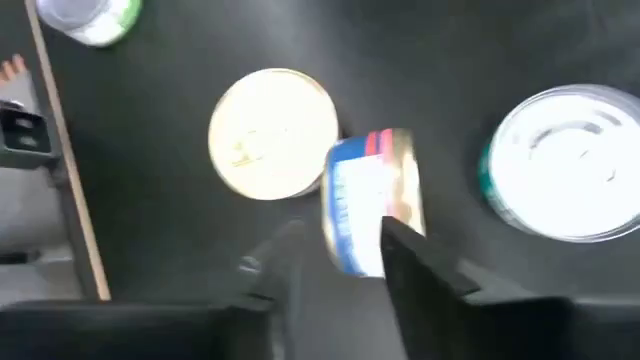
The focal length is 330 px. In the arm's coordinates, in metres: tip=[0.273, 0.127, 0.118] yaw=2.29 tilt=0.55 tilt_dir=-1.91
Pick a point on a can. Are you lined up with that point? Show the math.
Can: at (561, 165)
Where the gripper would land: (384, 226)
Error right in the picture ≈ 0.103 m
Error up in the picture ≈ 0.035 m
Picture right, in the arm's axes = (cos(yaw), sin(yaw)) = (cos(2.29), sin(2.29)) = (-0.659, 0.752)
Picture up, in the arm's axes = (-sin(yaw), cos(yaw)) = (-0.752, -0.659)
Move = error right * picture right + error up * picture up = 0.103 * (-0.659, 0.752) + 0.035 * (-0.752, -0.659) = (-0.094, 0.054) m
Goal = tip + move = (0.273, 0.127) + (-0.094, 0.054) = (0.179, 0.181) m
Distance to move = sqrt((-0.094)^2 + 0.054^2) = 0.108 m
Lined up (within 0.02 m)? 0.108 >= 0.02, so no
